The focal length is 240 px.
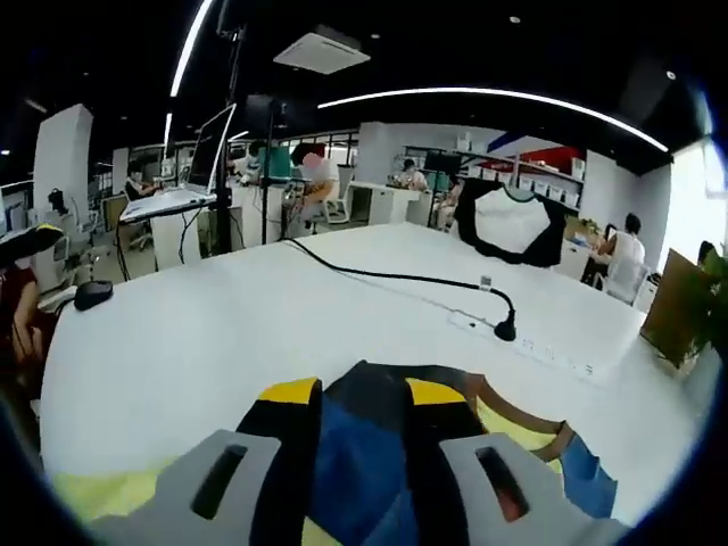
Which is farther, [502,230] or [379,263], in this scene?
[502,230]

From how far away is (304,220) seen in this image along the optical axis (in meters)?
2.212

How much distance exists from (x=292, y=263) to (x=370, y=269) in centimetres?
15.8

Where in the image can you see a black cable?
[387,275]

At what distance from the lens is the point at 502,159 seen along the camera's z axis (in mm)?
3877

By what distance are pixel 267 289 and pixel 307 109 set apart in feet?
6.472

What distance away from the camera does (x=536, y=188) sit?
3.443 meters

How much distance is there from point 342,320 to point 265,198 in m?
1.635

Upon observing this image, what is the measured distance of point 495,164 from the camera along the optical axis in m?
4.022

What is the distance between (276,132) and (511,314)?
1.986m

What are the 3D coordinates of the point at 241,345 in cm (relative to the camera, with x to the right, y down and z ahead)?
(-13.8, 8.4, 24.2)

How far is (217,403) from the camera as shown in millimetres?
165

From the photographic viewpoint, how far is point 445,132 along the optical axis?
4642mm

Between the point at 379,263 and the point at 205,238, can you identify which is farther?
the point at 205,238

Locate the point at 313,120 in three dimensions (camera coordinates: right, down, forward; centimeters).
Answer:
(-42.3, -133.5, 177.3)

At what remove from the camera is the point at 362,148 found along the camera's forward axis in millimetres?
6108

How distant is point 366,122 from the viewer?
568.4 cm

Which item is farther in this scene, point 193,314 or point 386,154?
point 386,154
